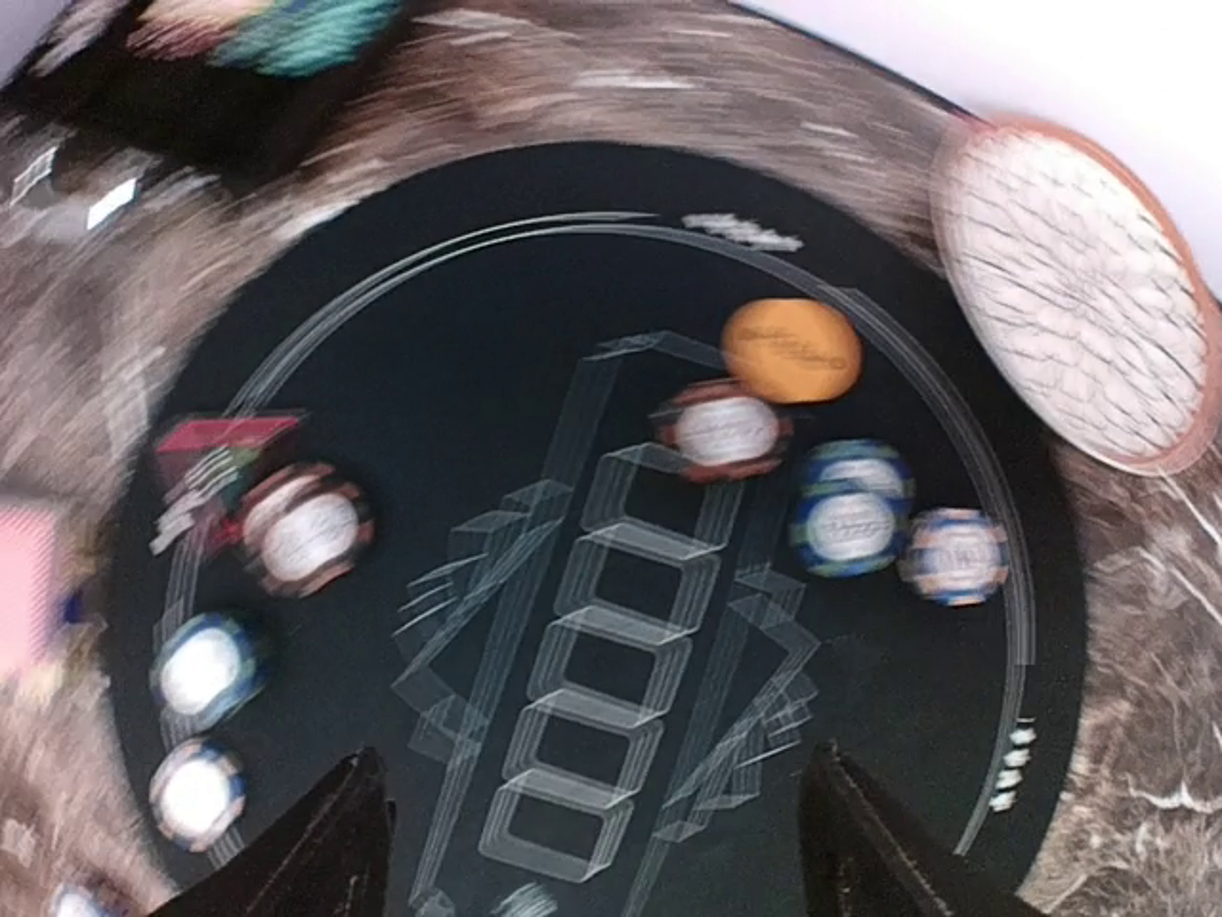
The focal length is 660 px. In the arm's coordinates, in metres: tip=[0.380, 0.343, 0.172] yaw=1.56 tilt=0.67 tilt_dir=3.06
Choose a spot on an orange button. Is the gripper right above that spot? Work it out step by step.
Orange button: at (793, 348)
Spot straight below the gripper: (574, 679)
Gap right in the picture ≈ 0.097 m
Gap up in the picture ≈ 0.139 m
Picture right, in the arm's axes = (cos(yaw), sin(yaw)) = (cos(1.56), sin(1.56)) = (0.011, 1.000)
Picture up, in the arm's axes = (-sin(yaw), cos(yaw)) = (-1.000, 0.011)
Move = gap right × picture right + gap up × picture up = 0.097 × (0.011, 1.000) + 0.139 × (-1.000, 0.011) = (-0.138, 0.099) m
New position = tip + move = (0.380, 0.343) + (-0.138, 0.099) = (0.242, 0.442) m
Distance to move = √((-0.138)² + 0.099²) = 0.170 m
Lined up (within 0.02 m)? 0.170 ≥ 0.02, so no
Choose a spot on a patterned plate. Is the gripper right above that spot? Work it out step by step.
Patterned plate: at (1079, 287)
Spot straight below the gripper: (574, 679)
Gap right in the picture ≈ 0.282 m
Gap up in the picture ≈ 0.189 m
Picture right, in the arm's axes = (cos(yaw), sin(yaw)) = (cos(1.56), sin(1.56)) = (0.011, 1.000)
Picture up, in the arm's axes = (-sin(yaw), cos(yaw)) = (-1.000, 0.011)
Move = gap right × picture right + gap up × picture up = 0.282 × (0.011, 1.000) + 0.189 × (-1.000, 0.011) = (-0.186, 0.284) m
New position = tip + move = (0.380, 0.343) + (-0.186, 0.284) = (0.194, 0.627) m
Distance to move = √((-0.186)² + 0.284²) = 0.339 m
Lined up (within 0.02 m)? 0.339 ≥ 0.02, so no
